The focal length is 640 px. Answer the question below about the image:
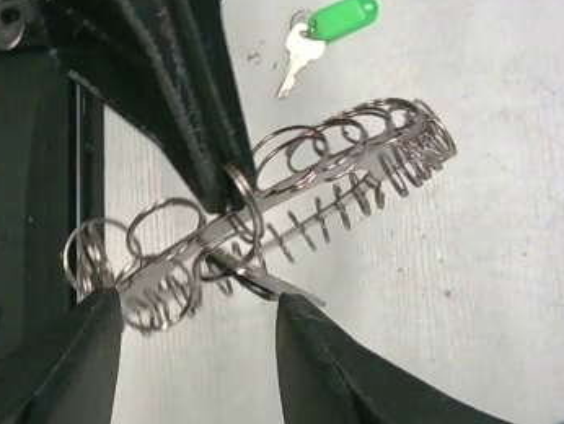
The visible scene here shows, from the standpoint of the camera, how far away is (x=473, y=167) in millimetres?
421

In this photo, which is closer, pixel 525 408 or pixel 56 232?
pixel 525 408

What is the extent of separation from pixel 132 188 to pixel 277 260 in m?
0.112

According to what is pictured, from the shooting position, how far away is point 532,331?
402mm

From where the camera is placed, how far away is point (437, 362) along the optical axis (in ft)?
1.324

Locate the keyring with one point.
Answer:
[344, 162]

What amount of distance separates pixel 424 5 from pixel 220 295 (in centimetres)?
23.5

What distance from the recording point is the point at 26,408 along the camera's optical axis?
0.076 meters

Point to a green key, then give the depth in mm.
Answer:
(336, 22), 436 mm

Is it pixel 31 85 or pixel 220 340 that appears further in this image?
pixel 31 85

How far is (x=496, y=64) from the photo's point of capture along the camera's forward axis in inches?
16.94

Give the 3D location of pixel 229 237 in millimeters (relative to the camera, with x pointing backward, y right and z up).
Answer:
(-165, -14, -7)

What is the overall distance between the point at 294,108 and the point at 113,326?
1.051 ft

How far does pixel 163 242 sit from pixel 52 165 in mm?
99

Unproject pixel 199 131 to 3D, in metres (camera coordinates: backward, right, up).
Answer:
(-0.151, -0.020, 0.019)

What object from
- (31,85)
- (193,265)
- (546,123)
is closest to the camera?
(193,265)

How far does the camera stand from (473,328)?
405 millimetres

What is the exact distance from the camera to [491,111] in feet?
1.396

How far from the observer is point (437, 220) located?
0.417m
